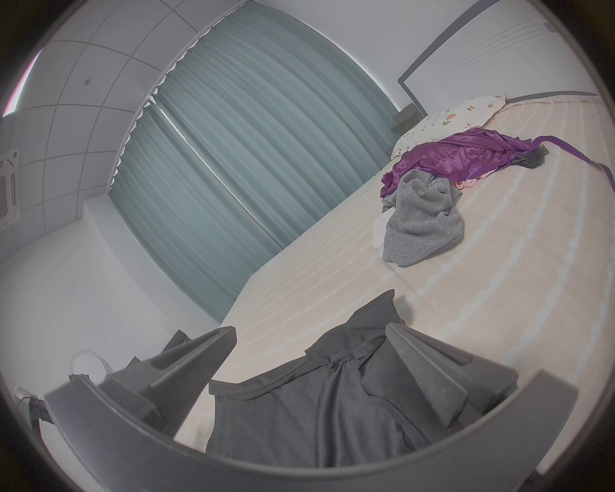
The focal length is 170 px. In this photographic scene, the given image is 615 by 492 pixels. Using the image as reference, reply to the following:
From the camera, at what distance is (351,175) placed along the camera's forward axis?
1381mm

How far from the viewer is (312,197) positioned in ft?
4.835

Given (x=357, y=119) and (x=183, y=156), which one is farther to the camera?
(x=183, y=156)

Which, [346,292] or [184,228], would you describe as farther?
[184,228]

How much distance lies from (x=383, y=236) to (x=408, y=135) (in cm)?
90.4

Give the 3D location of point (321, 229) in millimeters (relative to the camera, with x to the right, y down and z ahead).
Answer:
(82, -98, 964)

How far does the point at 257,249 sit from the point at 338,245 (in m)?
1.281

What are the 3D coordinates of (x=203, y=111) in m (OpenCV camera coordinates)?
(-1.022, -1.324, 1.179)

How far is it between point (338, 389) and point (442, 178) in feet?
1.431

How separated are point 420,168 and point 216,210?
5.694 feet

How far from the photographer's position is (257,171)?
4.603ft

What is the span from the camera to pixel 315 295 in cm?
43.5

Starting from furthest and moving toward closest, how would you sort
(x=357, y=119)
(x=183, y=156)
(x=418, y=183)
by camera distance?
(x=183, y=156)
(x=357, y=119)
(x=418, y=183)

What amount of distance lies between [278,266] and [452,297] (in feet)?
2.929

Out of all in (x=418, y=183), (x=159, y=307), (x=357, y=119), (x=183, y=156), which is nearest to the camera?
(x=418, y=183)

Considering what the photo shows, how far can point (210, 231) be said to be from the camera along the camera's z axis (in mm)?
1648

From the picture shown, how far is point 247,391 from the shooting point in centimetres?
27.2

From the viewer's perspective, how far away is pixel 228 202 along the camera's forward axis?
1.523 m

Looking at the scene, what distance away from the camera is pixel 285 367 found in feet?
0.903

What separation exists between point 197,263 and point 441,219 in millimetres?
2252

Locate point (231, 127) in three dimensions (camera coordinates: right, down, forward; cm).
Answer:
(-69.7, -110.2, 124.9)

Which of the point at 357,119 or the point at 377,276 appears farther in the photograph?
the point at 357,119

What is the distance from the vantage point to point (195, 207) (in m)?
1.552
